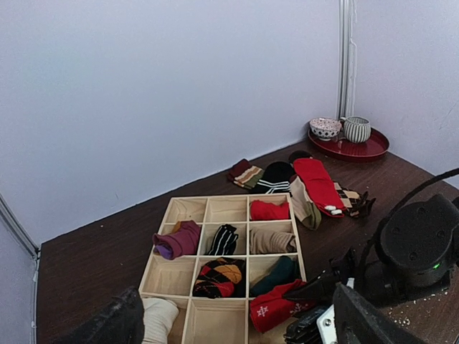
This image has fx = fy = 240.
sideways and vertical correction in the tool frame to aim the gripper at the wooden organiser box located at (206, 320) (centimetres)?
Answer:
left 5.2 / down 26.5
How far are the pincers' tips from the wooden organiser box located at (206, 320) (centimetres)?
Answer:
30.9
